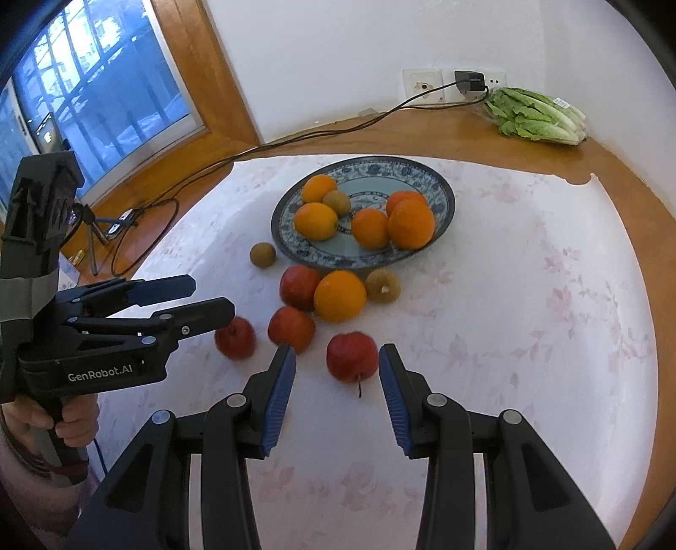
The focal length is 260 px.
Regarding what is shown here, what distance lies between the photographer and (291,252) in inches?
8.53

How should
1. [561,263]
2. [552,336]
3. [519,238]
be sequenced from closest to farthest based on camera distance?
[552,336] < [561,263] < [519,238]

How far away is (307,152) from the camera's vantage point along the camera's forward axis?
0.409 metres

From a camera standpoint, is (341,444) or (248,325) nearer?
(341,444)

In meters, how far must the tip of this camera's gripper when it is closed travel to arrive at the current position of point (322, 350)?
0.048

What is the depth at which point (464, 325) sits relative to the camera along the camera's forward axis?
161mm

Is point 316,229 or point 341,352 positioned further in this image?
point 316,229

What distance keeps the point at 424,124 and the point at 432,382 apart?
43.6 centimetres

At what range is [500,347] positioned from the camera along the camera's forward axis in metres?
0.144

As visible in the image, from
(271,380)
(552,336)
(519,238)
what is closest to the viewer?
(271,380)

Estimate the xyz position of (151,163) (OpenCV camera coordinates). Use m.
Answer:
(-0.461, -0.295, 0.467)

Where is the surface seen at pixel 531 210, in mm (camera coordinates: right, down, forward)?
(192, -74, 202)

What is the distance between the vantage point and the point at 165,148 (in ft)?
1.620

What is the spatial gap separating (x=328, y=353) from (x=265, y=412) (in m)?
0.078

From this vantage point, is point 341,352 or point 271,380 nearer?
point 271,380

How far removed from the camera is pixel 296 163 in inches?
14.33

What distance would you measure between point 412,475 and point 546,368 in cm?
10.8

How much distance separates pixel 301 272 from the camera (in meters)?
0.187

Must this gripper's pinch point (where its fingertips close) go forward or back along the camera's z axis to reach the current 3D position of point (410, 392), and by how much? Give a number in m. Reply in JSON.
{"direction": "back", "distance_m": 0.048}

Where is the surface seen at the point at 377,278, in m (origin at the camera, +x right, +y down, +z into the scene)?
(0.026, -0.004, 0.176)

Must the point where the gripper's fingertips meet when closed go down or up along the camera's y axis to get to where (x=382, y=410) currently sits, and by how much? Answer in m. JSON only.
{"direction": "down", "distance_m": 0.039}

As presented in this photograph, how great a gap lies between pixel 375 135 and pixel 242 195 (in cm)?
24.3

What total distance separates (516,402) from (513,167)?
0.298 meters

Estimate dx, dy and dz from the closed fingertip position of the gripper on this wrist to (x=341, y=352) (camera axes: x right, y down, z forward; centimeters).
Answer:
(0.0, 0.2, 1.4)

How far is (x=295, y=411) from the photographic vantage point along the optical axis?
153mm

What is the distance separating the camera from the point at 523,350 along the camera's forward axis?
0.449 ft
